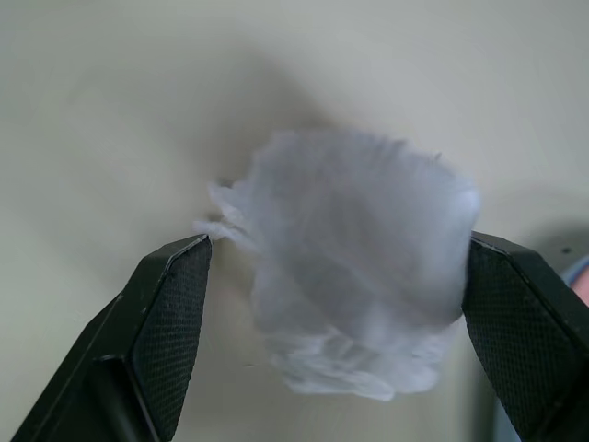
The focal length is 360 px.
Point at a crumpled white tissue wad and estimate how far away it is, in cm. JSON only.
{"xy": [354, 276], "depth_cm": 8.0}
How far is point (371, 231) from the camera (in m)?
0.08
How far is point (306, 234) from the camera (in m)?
0.09
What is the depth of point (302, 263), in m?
0.08
